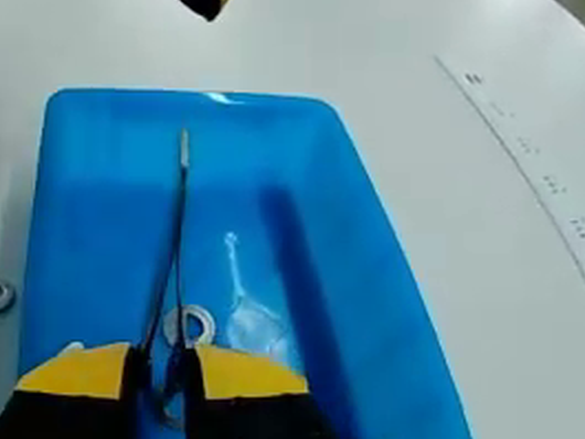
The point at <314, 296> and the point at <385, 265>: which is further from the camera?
point at <314, 296>
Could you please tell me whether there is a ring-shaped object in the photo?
Yes, there is a ring-shaped object in view.
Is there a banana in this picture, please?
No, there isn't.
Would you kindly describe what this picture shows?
A gripper with yellow and black fingers and a thin pair of metal prongs reaches over a blue tray holding a pale ring and a small clear item, on a white surface with a ruler-like strip to the right.
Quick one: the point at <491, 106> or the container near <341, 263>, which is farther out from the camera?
point at <491, 106>
